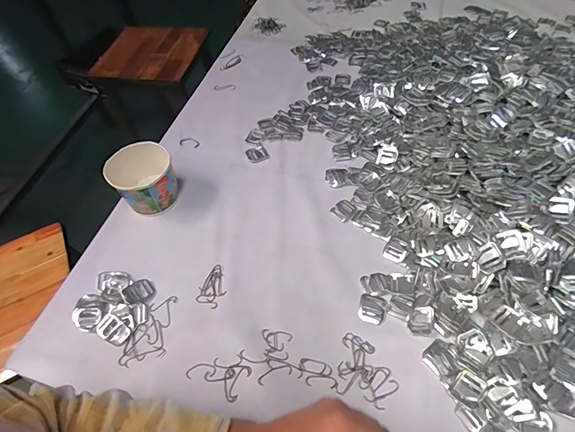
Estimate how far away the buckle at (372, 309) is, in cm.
45.2
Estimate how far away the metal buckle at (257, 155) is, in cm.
62.3
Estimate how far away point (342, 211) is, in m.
0.545
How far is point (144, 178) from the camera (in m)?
0.516
